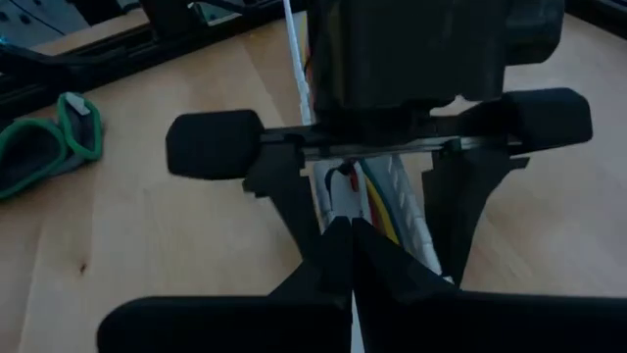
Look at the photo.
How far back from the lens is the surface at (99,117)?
Approx. 12.4in.
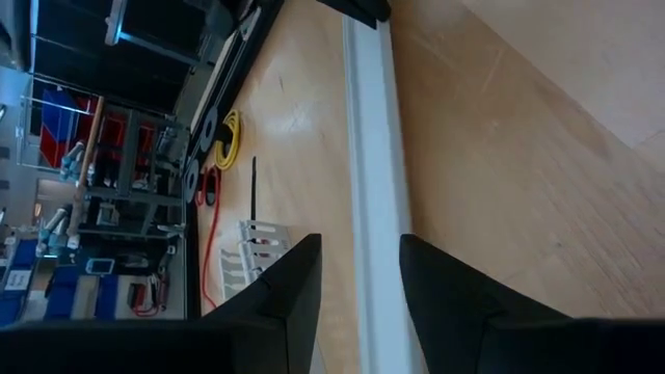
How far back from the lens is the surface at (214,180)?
Approx. 20.1in.
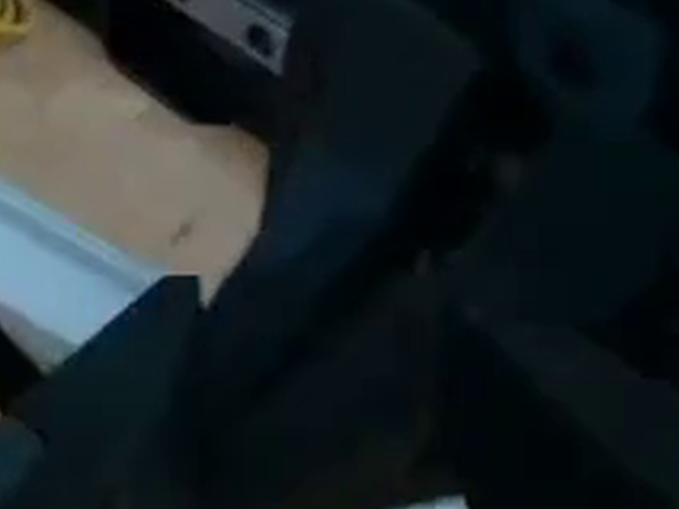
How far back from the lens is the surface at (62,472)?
Approx. 2.6in.
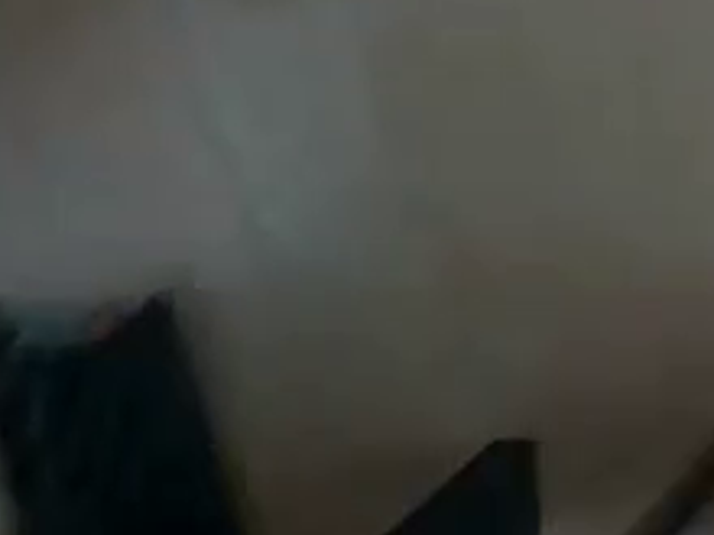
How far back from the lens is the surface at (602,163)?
Approx. 4.1in.
